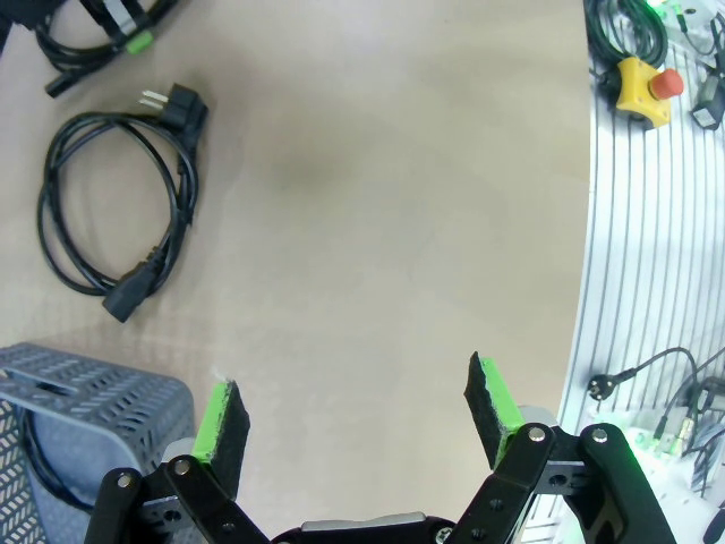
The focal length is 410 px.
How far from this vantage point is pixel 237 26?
0.28 metres

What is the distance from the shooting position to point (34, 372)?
0.23 m

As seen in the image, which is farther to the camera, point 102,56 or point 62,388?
point 102,56

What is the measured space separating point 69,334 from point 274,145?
24.0cm

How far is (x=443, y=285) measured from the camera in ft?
1.02

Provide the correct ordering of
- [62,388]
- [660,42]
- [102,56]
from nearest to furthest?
[62,388]
[102,56]
[660,42]

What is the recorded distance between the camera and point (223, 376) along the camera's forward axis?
30.4cm

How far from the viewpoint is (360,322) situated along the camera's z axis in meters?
0.31

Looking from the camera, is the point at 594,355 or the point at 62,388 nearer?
the point at 62,388

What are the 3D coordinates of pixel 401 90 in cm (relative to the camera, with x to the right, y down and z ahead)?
(2.9, -14.7, 29.8)

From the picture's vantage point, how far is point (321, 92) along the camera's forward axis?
29.4 centimetres

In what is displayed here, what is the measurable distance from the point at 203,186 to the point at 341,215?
109mm

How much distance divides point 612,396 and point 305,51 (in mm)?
550

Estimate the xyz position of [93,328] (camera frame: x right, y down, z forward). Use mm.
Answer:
(-228, 42, 293)

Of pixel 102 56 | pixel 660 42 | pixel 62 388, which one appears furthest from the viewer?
pixel 660 42

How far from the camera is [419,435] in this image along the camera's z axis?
319mm

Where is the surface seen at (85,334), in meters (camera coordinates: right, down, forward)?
(-0.237, 0.048, 0.292)

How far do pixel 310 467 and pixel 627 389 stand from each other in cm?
44.8

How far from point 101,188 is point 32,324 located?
0.14m

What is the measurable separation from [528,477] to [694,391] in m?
0.65

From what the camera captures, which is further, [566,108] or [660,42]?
[660,42]

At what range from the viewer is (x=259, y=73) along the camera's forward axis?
28.9 cm

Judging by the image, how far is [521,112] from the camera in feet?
1.01
